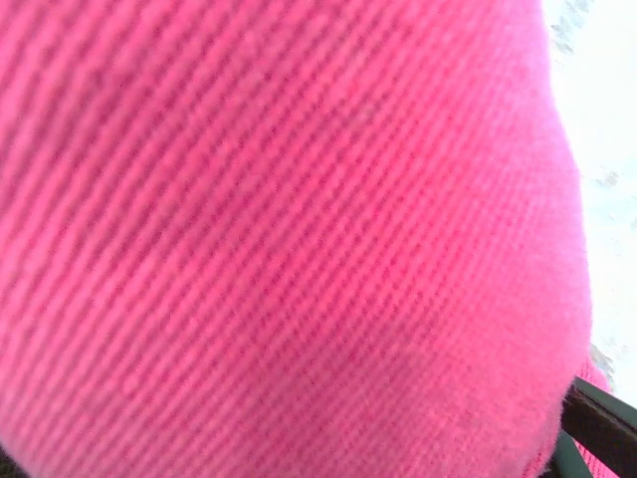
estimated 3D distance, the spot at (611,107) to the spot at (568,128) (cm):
1.3
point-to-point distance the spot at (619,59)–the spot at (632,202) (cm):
4.1
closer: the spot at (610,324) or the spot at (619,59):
spot at (619,59)
